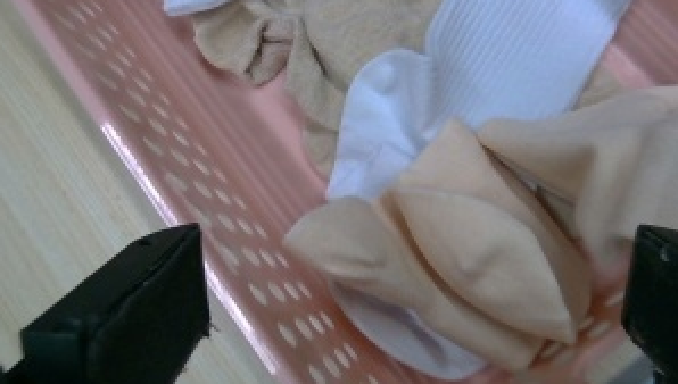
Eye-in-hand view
Q1. Estimate how far the folded peach sock at pixel (481, 260) lies from the tan sock at pixel (335, 21) in the physical scene. (in metres) No need to be exact.
A1. 0.12

Q2. Judging from the image, how far is point (121, 185) from the white sock at pixel (510, 39) in metres? No need to be exact.
A2. 0.19

Q3. What's the depth to the folded peach sock at pixel (481, 260) in metres? No need to be exact.
A3. 0.15

Q4. Who's closer to the camera, point (135, 216) or the white sock at pixel (510, 39)?
A4. white sock at pixel (510, 39)

Q5. Depth reading at the tan sock at pixel (335, 21) in metres? No need to be exact.
A5. 0.21

Q6. distance camera point (394, 26)
(in metres) No need to be exact.
A6. 0.21

Q7. How far away does point (458, 212) sit from the point where this was shot in metres? No need to be exact.
A7. 0.15

